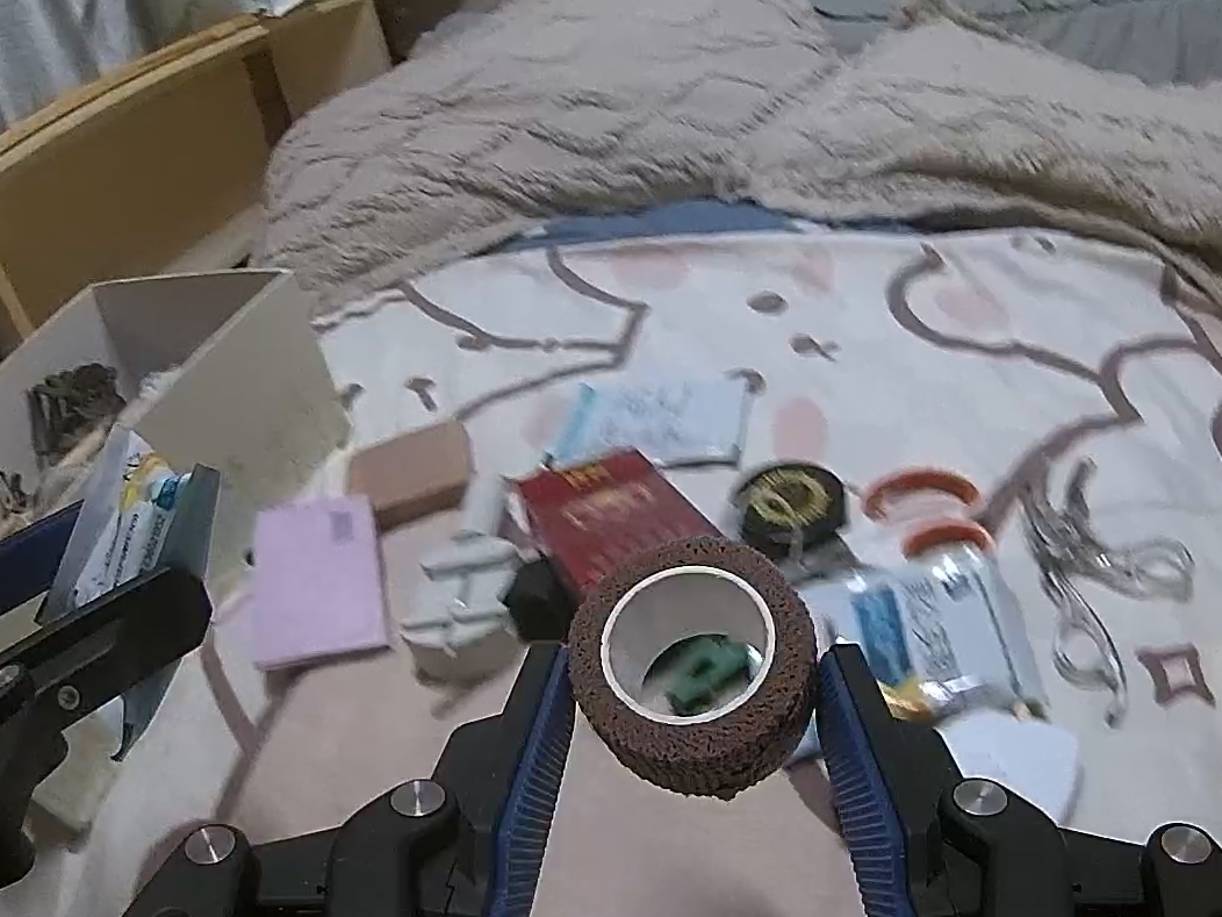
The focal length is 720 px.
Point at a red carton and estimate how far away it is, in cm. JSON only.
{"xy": [605, 513], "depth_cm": 27.2}
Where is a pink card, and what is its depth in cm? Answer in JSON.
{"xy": [317, 582], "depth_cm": 30.2}
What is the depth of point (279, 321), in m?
0.343
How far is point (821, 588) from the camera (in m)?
0.258
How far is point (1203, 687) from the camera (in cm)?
19.8
